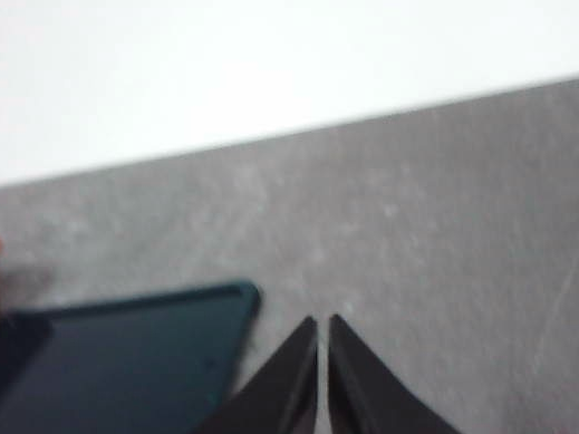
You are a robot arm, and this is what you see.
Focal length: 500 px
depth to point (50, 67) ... 77 cm.
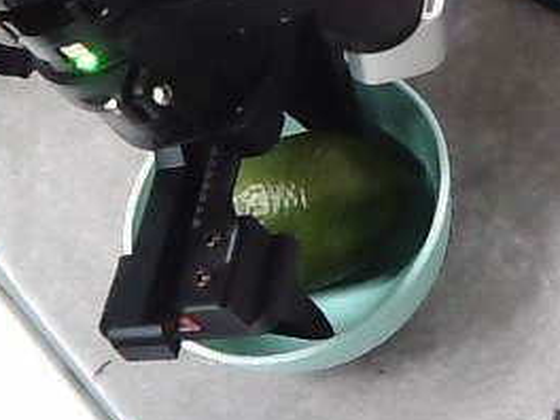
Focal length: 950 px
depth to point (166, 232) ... 26 cm.
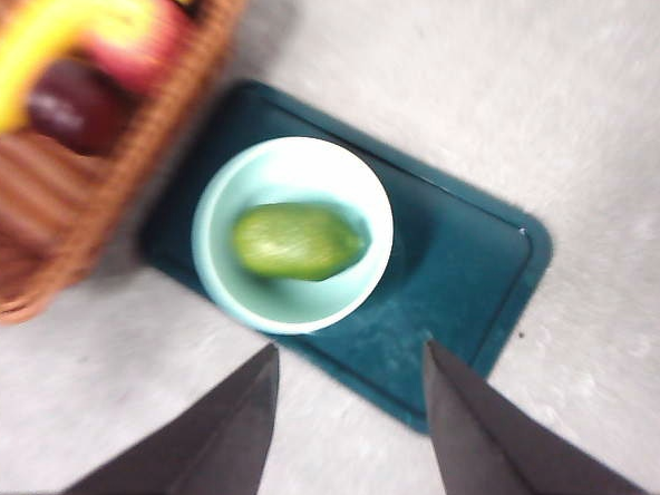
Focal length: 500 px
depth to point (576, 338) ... 32 cm.
